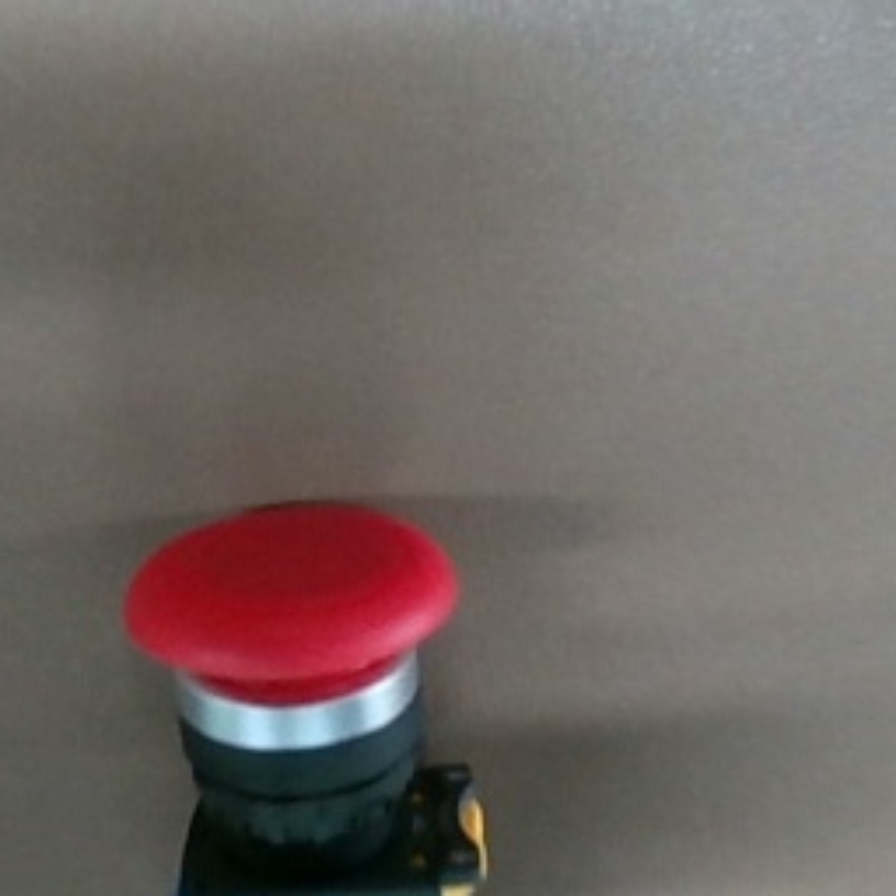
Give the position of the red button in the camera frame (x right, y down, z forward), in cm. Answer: (-1.6, 1.8, 16.1)
